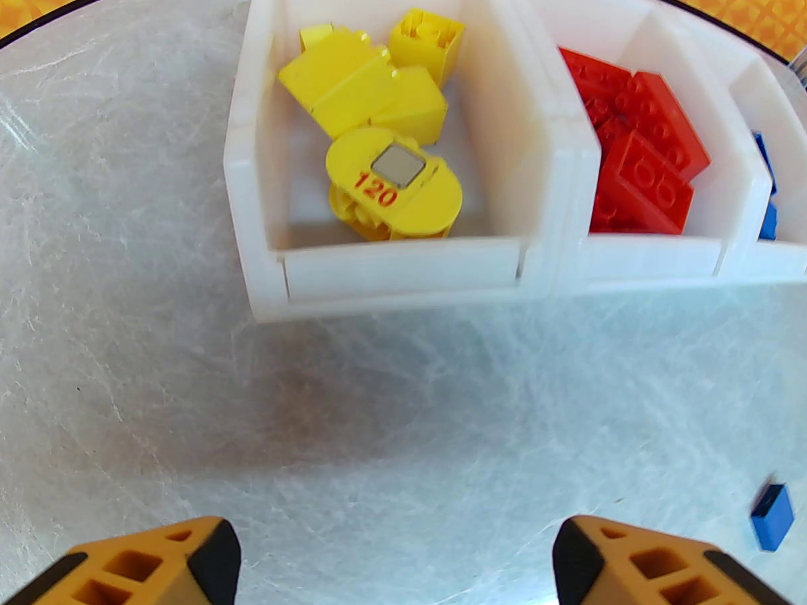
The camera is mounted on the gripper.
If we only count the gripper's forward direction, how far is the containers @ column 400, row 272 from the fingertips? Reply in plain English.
Measured along the approach axis, the fingertips are short of the containers @ column 400, row 272 by 9.3 cm.
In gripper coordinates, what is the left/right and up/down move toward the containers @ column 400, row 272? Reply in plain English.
In the tool frame, pointing the fingers straight at the containers @ column 400, row 272 calls for a shift of 1.5 cm right and 2.2 cm up.
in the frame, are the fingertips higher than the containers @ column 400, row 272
No.
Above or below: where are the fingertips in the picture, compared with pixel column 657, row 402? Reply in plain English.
The fingertips appear below pixel column 657, row 402 in the picture.
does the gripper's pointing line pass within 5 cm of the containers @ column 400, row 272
Yes.
